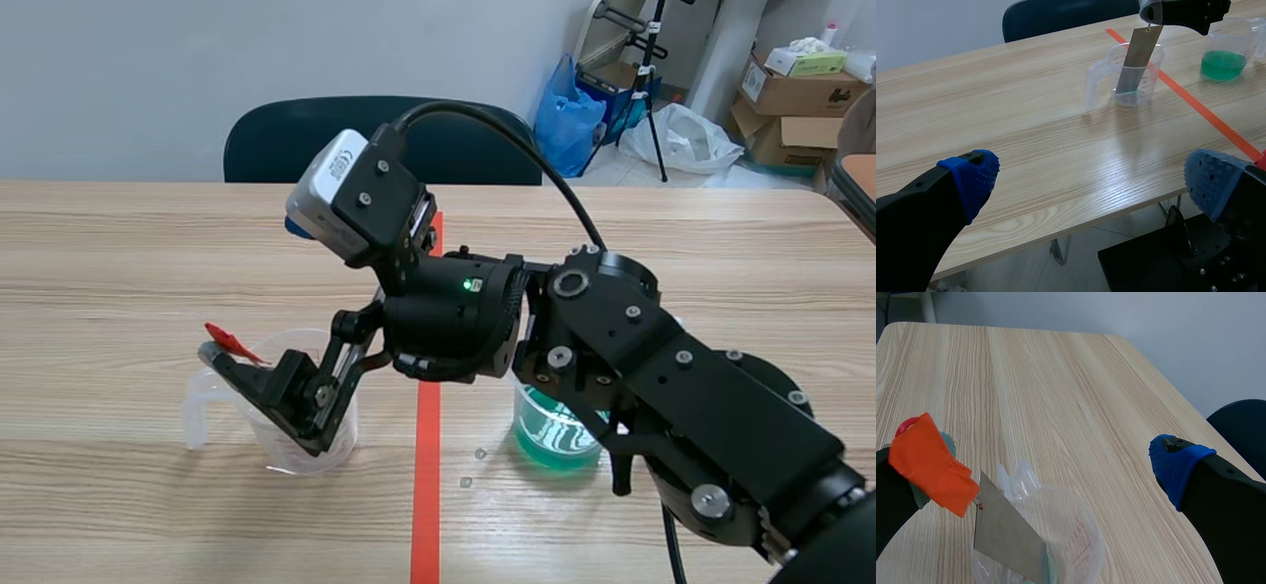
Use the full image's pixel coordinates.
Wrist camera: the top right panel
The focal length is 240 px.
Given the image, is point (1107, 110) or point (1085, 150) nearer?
point (1085, 150)

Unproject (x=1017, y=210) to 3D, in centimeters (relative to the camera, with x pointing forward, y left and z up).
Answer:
(31.3, 7.3, -7.8)

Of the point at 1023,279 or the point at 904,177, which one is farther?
the point at 1023,279

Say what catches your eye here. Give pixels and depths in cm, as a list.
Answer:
- metal strip (1135, 58): 36.9 cm

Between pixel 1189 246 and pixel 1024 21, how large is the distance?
2.333 feet

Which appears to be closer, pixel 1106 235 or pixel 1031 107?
pixel 1031 107

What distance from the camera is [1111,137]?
38.6 centimetres

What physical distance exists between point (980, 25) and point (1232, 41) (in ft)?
2.871

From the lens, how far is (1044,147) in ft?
1.265

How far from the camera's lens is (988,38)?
978 millimetres

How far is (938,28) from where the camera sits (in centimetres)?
76.7

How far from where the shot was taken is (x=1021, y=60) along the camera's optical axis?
0.596 meters

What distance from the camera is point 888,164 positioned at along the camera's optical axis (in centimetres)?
38.9

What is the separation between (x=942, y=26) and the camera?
779 mm

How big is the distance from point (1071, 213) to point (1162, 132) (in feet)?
0.655

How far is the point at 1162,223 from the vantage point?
1.030 meters

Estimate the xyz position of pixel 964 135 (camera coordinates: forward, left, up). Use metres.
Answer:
(0.422, 0.192, 0.027)

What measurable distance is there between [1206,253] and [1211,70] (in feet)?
1.163
